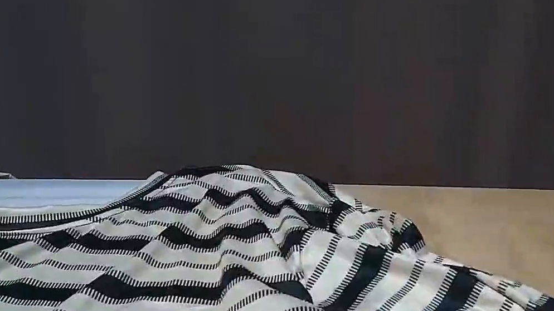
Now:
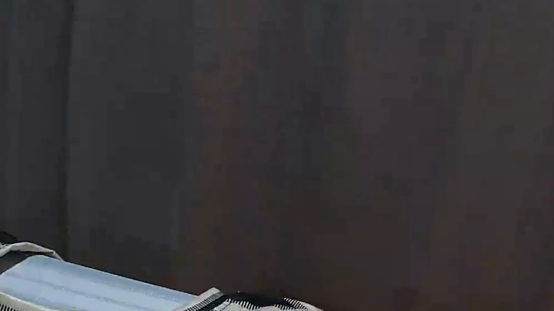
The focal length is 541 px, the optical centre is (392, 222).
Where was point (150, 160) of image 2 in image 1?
[69, 97]
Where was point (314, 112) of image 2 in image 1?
[217, 14]
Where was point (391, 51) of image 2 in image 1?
out of view
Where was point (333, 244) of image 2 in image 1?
[265, 140]
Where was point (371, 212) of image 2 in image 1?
[294, 101]
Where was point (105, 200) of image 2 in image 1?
[35, 146]
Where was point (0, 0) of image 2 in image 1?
out of view
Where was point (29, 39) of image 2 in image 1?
out of view
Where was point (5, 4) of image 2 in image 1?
out of view
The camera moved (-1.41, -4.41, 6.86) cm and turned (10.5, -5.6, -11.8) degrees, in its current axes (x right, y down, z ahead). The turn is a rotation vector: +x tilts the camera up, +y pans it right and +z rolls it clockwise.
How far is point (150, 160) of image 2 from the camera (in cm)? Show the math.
Match in image 1: (69, 97)
Lens distortion: too large to triangulate
Estimated depth ≈ 97.6 cm
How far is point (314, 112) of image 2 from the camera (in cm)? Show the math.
Match in image 1: (217, 14)
Lens distortion: too large to triangulate
Estimated depth ≈ 93.4 cm
